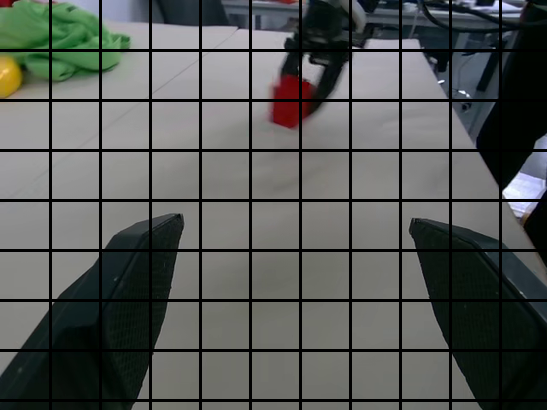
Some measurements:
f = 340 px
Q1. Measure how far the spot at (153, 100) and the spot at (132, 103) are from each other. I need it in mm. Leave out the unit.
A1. 27

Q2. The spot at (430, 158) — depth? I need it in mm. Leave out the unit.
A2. 341

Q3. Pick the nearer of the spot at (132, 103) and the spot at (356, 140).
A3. spot at (356, 140)

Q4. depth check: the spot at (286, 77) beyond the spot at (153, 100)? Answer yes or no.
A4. no

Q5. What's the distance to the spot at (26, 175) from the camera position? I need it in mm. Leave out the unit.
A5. 305

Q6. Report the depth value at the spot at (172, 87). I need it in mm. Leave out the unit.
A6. 481

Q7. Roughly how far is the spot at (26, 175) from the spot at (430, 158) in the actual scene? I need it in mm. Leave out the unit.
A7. 388

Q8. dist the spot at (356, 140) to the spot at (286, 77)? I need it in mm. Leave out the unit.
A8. 99

